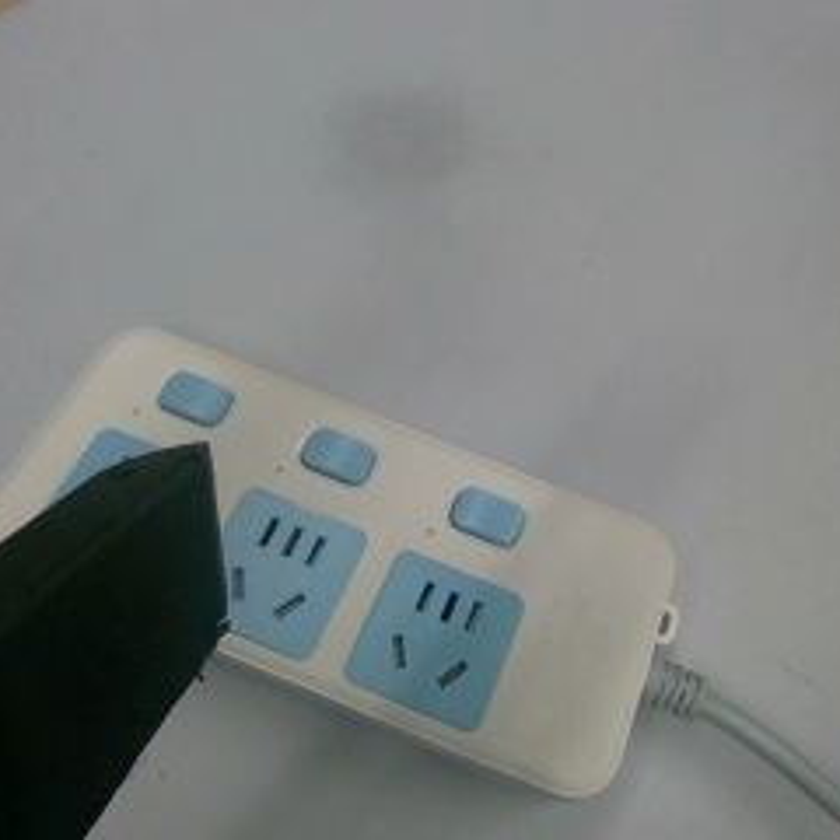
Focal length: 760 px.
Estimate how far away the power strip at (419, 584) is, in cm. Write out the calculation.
Physical size: about 16.5 cm
Edge pixels: (43, 430), (645, 678)
Apparent size = sqrt((645 - 43)^2 + (678 - 430)^2) = 651 px
Depth = focal length * physical size / apparent size = 760 * 16.5 / 651 = 19.3 cm
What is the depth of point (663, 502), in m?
0.23
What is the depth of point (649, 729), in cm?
20.6
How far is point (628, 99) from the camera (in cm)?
30.6
